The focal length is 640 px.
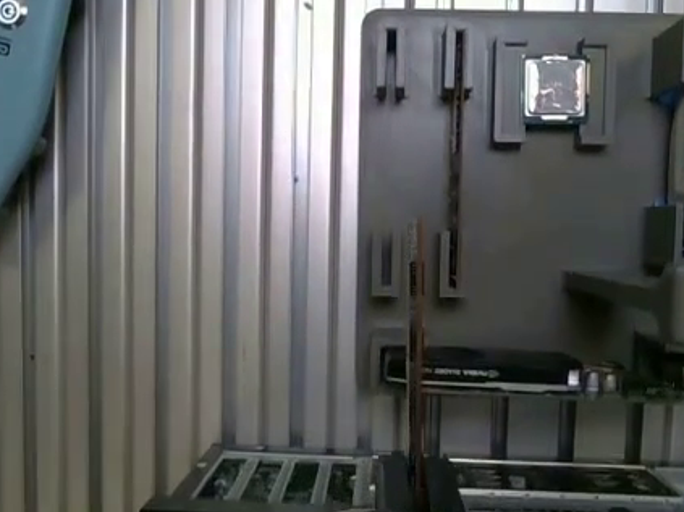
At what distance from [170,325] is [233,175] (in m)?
0.094

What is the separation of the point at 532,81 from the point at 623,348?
0.510 ft

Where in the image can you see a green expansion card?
[495, 369]

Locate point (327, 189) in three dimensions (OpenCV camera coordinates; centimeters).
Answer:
(-0.8, -3.7, 36.3)

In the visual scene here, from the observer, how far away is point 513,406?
363 millimetres

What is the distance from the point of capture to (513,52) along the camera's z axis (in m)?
0.342

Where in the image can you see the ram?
(419, 351)

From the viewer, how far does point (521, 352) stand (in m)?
0.329

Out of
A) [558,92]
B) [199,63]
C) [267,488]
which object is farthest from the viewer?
[199,63]

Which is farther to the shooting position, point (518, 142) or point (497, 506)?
point (518, 142)

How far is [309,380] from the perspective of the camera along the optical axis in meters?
0.367

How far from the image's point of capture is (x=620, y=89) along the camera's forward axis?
0.347 m

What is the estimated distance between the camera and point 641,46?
1.132ft

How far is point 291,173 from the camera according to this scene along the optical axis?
0.365 m

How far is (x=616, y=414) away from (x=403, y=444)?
0.125 metres

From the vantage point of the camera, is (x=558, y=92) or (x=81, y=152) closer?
(x=558, y=92)

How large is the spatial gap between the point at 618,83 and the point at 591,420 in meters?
0.191

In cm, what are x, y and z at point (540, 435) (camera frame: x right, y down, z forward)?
(11.5, 10.4, 36.2)

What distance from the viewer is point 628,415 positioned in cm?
35.9
